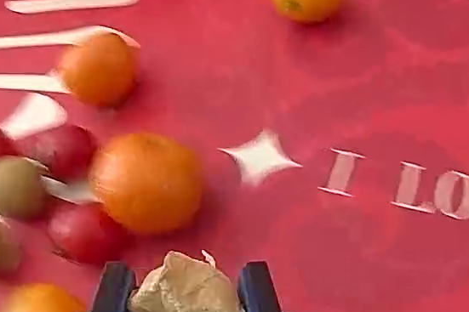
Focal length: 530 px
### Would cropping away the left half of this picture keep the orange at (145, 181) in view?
no

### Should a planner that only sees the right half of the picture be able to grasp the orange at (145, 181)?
no

